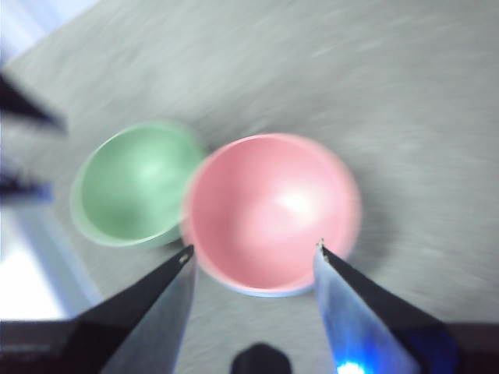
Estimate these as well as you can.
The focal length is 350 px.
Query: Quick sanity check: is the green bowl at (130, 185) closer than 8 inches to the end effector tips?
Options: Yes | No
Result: No
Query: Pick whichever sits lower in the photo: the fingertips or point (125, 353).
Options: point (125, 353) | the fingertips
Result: point (125, 353)
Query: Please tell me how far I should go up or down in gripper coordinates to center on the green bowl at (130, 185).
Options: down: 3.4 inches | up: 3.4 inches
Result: down: 3.4 inches
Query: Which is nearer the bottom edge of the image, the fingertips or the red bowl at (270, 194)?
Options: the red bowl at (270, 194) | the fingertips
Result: the fingertips
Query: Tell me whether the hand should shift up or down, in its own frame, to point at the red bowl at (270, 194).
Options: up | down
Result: down
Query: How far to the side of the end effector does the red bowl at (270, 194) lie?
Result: Right: 0.7 inches
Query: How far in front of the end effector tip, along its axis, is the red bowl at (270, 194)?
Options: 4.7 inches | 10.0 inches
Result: 10.0 inches
